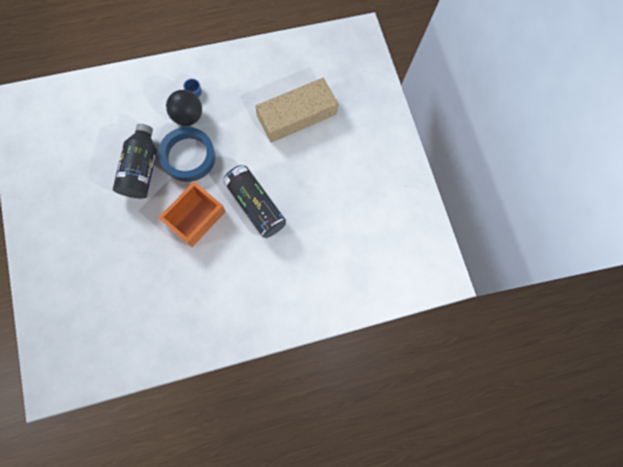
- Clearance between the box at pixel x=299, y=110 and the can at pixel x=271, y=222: 0.07 m
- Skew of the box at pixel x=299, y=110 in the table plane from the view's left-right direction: 27 degrees
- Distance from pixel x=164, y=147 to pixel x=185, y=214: 0.13 m
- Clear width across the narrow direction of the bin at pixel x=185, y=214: 0.06 m
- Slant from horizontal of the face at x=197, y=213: 0 degrees
